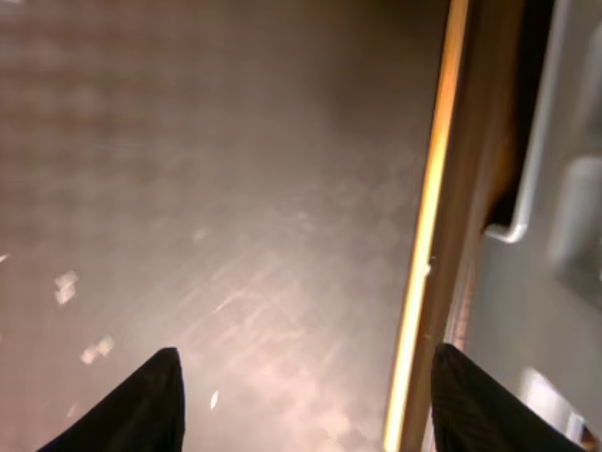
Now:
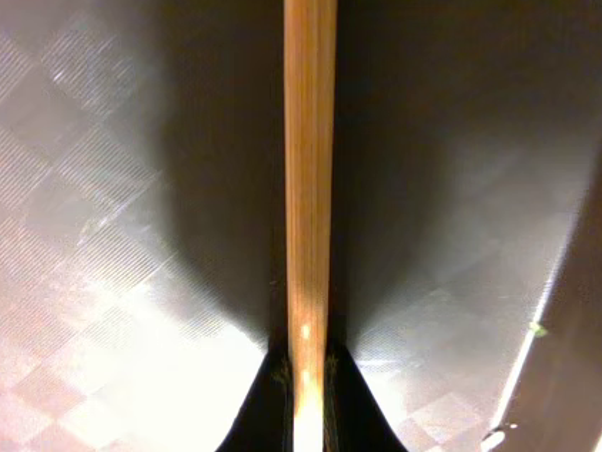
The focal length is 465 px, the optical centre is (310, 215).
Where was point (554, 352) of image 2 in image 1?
[444, 213]
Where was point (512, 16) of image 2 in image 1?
[407, 61]
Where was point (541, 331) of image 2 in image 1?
[436, 201]
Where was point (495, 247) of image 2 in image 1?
[410, 156]
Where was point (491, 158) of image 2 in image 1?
[404, 116]
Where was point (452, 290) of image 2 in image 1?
[394, 178]
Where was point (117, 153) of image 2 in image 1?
[255, 111]
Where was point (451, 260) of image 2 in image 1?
[392, 163]
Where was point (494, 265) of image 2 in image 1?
[411, 166]
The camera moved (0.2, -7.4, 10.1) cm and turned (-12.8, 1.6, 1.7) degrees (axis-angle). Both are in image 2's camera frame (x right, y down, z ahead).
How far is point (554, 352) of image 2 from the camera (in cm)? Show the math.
In image 1: (444, 213)
Lens distortion: small
With the camera's turn undone = (444, 213) rotated by (12.8, -1.6, -1.7) degrees = (432, 104)
Shift in y = 104 - 352 = -248 px
Pixels from centre = 104 - 215 = -111 px
Depth = (focal length * move down - pixels from centre * move ahead) / shift = (465 * (-7.4) - (-111) * 10.1) / (-248) = (-3441 - (-1121.1)) / (-248) = -2319.9 / (-248) = 9.4 cm
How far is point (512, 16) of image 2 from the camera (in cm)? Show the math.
In image 1: (407, 61)
Lens distortion: small
With the camera's turn undone = (407, 61) rotated by (12.8, -1.6, -1.7) degrees = (397, -68)
Shift in x = 397 - 512 = -115 px
Pixels from centre = 397 - 310 = 87 px
Depth = (focal length * move right - pixels from centre * move ahead) / shift = (465 * 0.2 - 87 * 10.1) / (-115) = (93 - 878.7) / (-115) = -785.7 / (-115) = 6.8 cm
